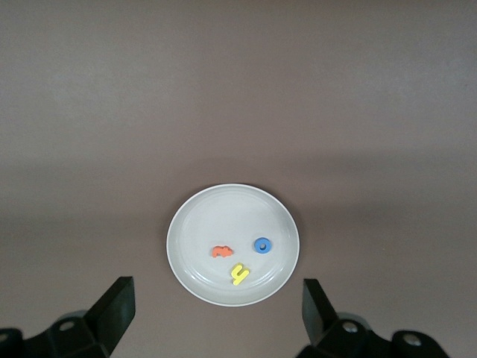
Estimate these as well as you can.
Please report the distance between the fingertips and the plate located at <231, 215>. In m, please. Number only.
0.277
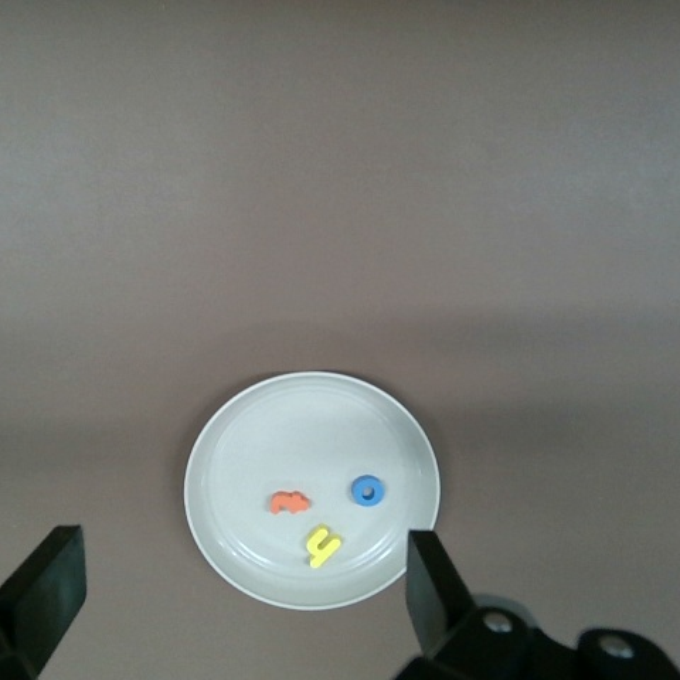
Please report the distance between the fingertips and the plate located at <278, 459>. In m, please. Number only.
0.279
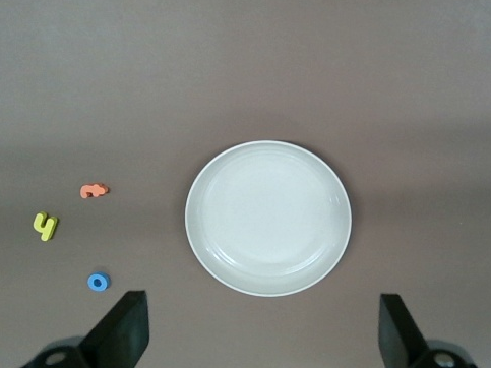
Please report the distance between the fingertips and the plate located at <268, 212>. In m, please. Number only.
0.326
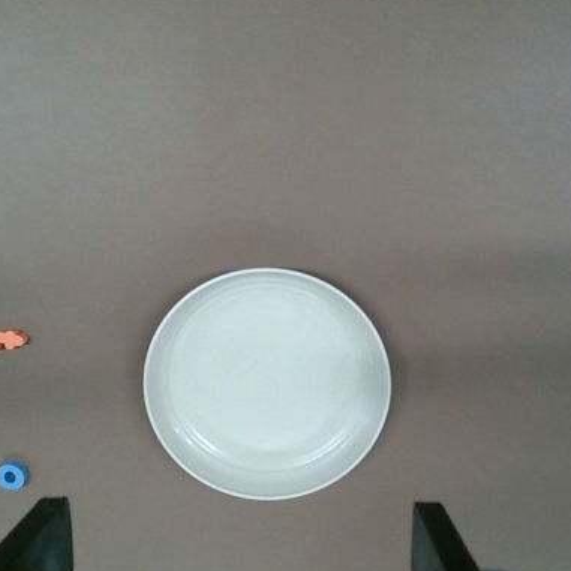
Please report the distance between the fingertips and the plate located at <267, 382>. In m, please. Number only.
0.323
